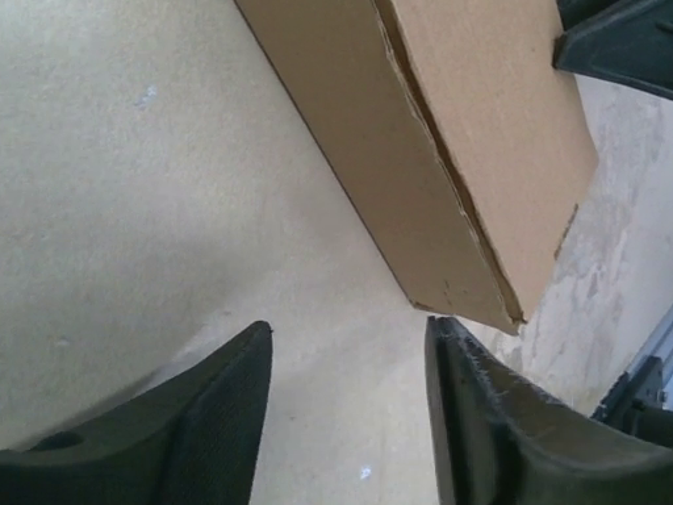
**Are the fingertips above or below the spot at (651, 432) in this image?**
In the image, the fingertips are above the spot at (651, 432).

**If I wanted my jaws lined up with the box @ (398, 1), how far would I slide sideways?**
Approximately 1.1 cm to the right.

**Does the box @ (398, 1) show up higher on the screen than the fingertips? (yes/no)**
Yes.

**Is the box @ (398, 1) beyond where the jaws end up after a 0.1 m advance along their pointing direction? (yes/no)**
no

